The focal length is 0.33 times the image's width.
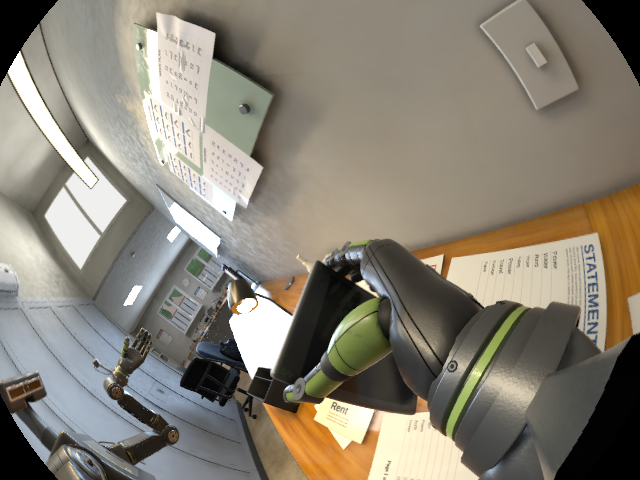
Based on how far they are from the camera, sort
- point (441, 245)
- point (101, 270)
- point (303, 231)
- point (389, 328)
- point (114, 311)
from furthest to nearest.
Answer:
point (114, 311) → point (101, 270) → point (303, 231) → point (441, 245) → point (389, 328)

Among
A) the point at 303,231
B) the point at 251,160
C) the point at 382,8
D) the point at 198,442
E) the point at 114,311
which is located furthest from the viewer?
the point at 114,311

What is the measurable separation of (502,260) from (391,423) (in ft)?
1.074

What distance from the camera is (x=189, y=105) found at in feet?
1.280

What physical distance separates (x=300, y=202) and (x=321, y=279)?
0.415 m

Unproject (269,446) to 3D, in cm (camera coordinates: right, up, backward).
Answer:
(-47.1, -192.5, -129.1)

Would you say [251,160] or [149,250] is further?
[149,250]

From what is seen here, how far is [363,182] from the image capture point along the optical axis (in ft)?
1.368

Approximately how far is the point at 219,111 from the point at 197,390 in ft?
8.221

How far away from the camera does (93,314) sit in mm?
1448

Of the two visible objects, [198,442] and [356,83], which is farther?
[198,442]

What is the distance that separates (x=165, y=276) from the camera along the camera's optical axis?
5.720 meters

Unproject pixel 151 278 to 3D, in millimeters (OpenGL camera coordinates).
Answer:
(-4566, -1043, -4480)

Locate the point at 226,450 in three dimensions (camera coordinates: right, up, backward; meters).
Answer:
(-0.839, -1.889, -1.115)

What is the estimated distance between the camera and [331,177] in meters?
0.450

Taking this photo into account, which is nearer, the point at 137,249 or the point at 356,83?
the point at 356,83

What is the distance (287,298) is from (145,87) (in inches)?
44.37

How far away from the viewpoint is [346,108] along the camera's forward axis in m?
0.296

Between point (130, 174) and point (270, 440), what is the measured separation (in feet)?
10.308

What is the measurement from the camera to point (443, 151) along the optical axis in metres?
0.272

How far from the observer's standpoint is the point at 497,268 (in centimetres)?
26.6

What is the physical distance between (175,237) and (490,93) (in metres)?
6.095

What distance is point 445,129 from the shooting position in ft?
0.794
